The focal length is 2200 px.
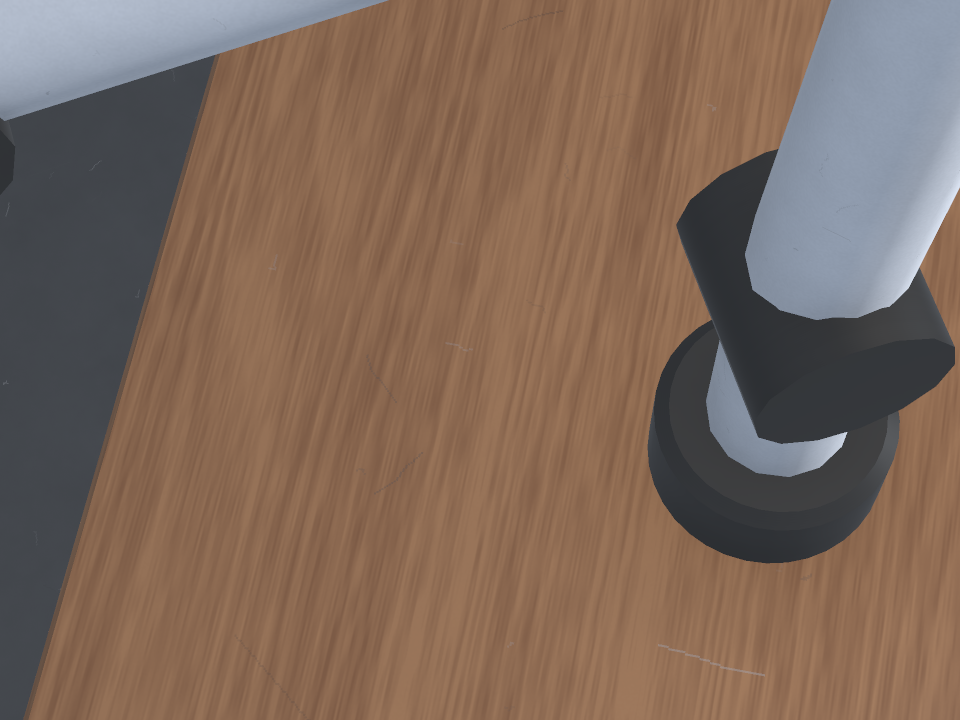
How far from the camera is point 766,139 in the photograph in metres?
0.702

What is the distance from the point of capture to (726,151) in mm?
700

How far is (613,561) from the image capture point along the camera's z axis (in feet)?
2.106

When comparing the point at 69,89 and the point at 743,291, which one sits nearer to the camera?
the point at 69,89

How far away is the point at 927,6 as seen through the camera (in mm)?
415

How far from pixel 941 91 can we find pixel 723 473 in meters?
0.200

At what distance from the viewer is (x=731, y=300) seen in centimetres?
54.3

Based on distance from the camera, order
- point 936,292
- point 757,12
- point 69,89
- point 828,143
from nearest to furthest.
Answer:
point 69,89 < point 828,143 < point 936,292 < point 757,12

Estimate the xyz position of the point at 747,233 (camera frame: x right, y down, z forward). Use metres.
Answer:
(0.066, -0.031, 0.540)

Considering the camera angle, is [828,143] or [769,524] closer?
[828,143]

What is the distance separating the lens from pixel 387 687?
62.6 cm

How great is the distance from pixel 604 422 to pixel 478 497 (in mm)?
45

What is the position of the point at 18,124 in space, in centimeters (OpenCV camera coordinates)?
(-36.1, -18.4, 172.0)

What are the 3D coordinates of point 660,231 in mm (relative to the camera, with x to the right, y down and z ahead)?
(57, -40, 688)

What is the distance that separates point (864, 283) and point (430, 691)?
0.628 ft

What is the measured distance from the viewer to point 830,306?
52.0cm

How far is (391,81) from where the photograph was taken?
711mm

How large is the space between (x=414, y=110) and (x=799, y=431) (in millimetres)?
205

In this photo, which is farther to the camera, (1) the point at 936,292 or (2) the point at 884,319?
(1) the point at 936,292

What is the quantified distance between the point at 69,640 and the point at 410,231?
165mm

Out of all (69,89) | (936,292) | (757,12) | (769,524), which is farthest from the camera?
(757,12)

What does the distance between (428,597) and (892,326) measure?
0.582ft

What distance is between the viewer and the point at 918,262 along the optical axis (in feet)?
1.698
